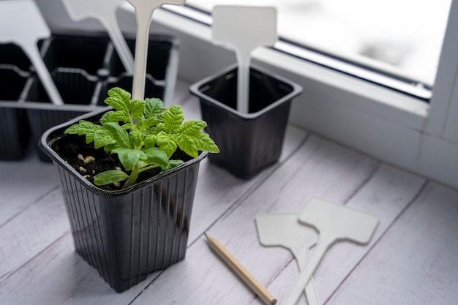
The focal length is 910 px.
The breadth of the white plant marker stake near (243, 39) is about 53 mm.
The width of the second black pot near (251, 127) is 70 mm.
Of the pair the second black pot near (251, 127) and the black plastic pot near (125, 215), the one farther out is the second black pot.
